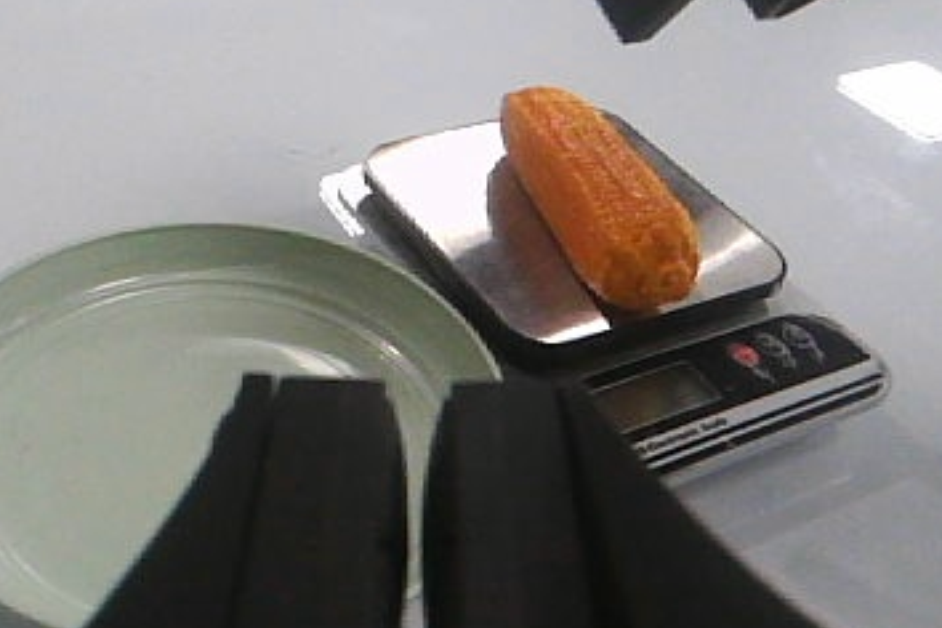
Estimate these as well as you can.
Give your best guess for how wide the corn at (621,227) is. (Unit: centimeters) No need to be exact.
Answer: 5 cm
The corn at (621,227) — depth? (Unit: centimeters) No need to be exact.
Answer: 47 cm
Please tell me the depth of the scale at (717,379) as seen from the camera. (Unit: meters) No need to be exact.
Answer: 0.48 m
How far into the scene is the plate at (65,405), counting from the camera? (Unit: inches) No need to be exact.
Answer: 18 in
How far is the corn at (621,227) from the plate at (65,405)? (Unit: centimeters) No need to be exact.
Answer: 20 cm
